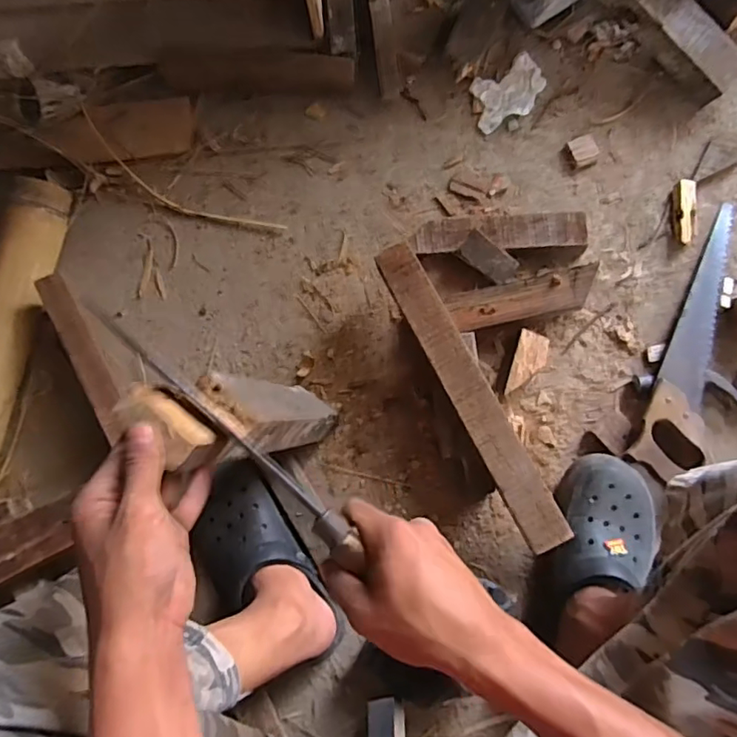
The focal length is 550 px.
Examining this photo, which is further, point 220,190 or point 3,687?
point 220,190

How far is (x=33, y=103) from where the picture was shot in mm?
809

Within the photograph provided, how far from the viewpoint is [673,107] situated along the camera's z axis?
82.0 centimetres

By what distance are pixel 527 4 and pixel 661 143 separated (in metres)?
0.288

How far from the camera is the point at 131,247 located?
2.783 feet

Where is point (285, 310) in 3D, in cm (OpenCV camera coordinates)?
(-12.0, -8.5, 80.2)

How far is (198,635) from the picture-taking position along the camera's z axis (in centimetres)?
49.4

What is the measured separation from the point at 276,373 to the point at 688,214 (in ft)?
2.029

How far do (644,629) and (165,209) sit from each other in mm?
805

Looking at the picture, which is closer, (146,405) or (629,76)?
(146,405)

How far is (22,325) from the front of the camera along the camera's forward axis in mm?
777

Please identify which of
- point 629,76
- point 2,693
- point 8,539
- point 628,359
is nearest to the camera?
point 2,693

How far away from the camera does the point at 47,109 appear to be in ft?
2.887

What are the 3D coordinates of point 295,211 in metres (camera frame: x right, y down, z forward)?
(-0.110, -0.238, 0.832)

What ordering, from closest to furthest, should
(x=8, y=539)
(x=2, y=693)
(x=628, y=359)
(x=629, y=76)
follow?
(x=2, y=693), (x=8, y=539), (x=628, y=359), (x=629, y=76)

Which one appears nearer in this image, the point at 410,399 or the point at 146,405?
the point at 146,405

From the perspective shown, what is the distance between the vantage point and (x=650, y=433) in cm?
68.5

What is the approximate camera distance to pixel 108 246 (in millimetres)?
836

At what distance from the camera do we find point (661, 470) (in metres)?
0.669

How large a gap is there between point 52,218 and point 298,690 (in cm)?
74.1

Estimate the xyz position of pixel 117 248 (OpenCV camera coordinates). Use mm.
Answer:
(-384, -184, 840)

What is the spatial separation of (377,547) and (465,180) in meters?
0.625

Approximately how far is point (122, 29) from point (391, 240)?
0.549 m
